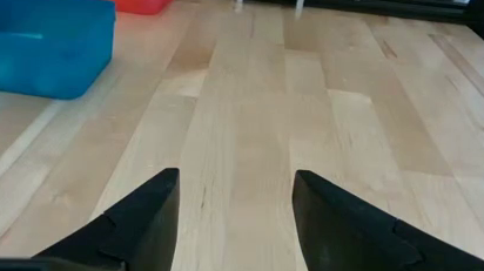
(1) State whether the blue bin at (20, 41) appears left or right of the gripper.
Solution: Left
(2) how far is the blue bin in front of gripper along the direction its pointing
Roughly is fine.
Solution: 25 cm
